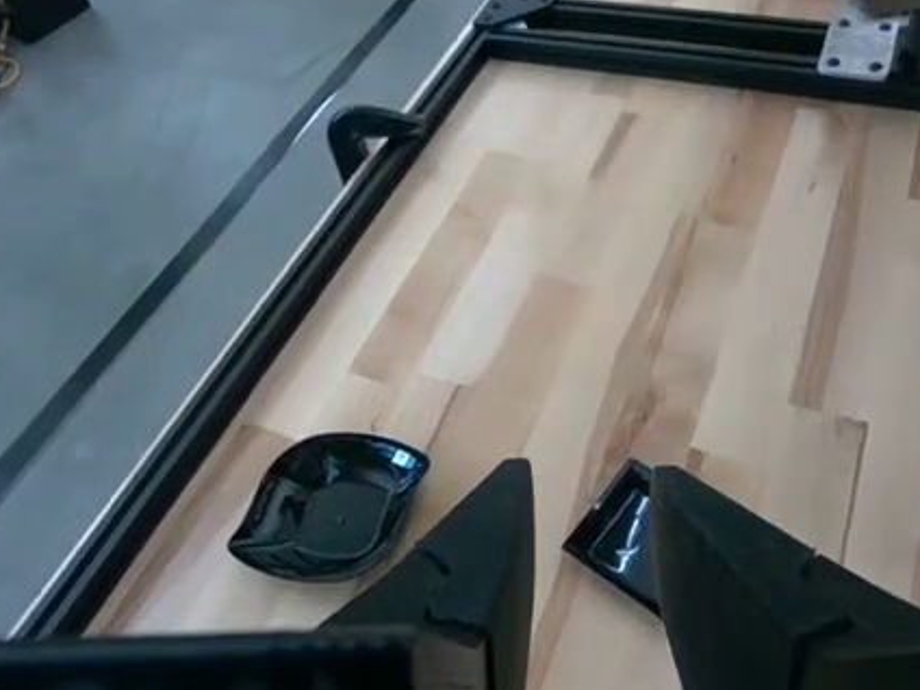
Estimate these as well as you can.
To center the square black dish at (610, 537) on the tool axis, the gripper moves 1 in to the right and 6 in down.
For the fingers to line up with the rounded black dish at (322, 526), the hand should shift 5 in to the left.
Measured along the approach axis, the fingertips are short of the square black dish at (610, 537) by 8 in.
The TCP, moving up or down in the tool frame to center on the rounded black dish at (322, 526), needs to go 6 in down.
